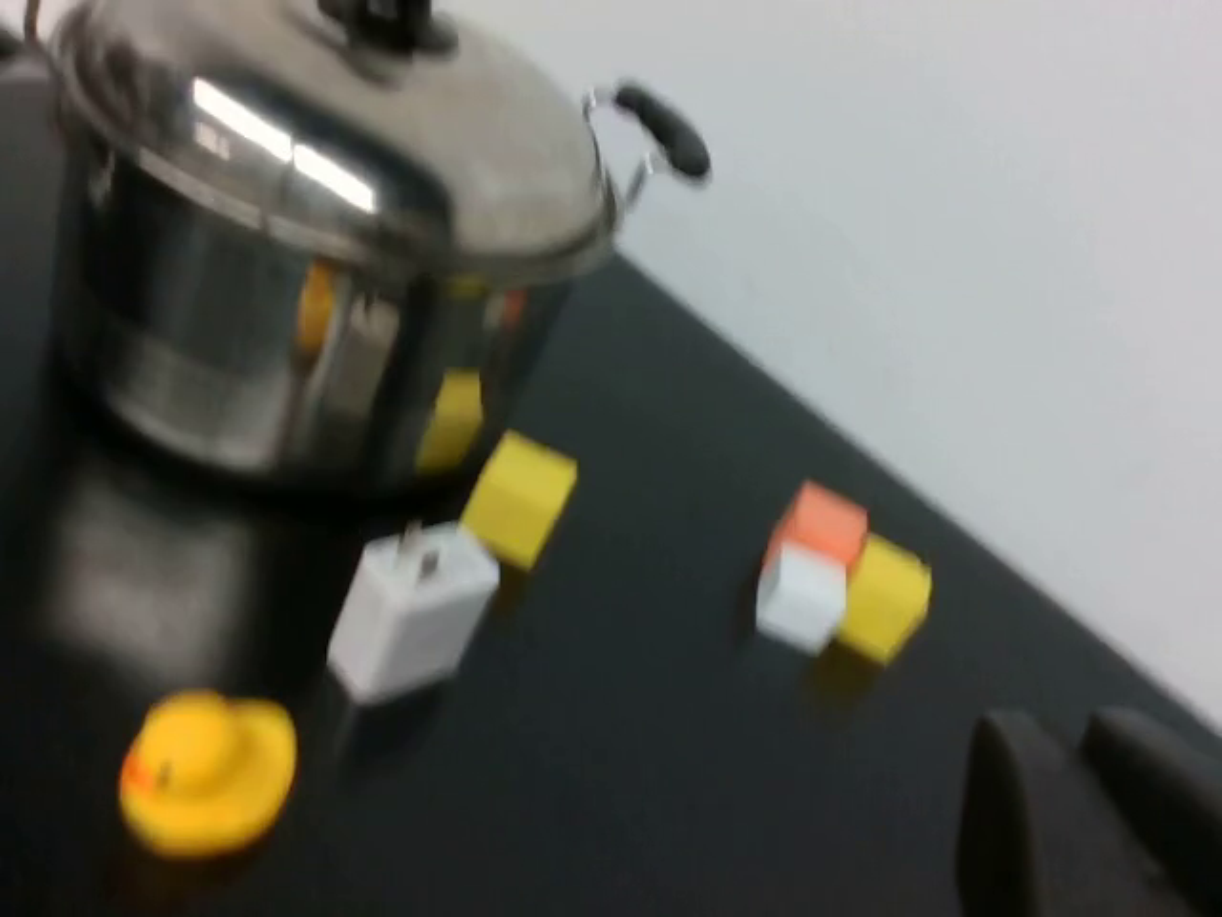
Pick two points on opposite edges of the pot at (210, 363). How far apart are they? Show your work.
Physical span: about 22.1 cm
Edge pixels: (56, 253), (613, 253)
Apparent span = 613 - 56 = 557 px
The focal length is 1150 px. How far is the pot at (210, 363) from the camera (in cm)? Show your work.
Depth = focal length * physical span / apparent span = 1150 * 22.1 / 557 = 45.6 cm
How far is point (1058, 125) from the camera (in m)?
0.606
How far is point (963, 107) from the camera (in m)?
0.632
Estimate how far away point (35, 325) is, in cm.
50.0
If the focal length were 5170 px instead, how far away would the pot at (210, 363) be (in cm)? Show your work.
Depth = focal length * physical span / apparent span = 5170 * 22.1 / 557 = 205.1 cm
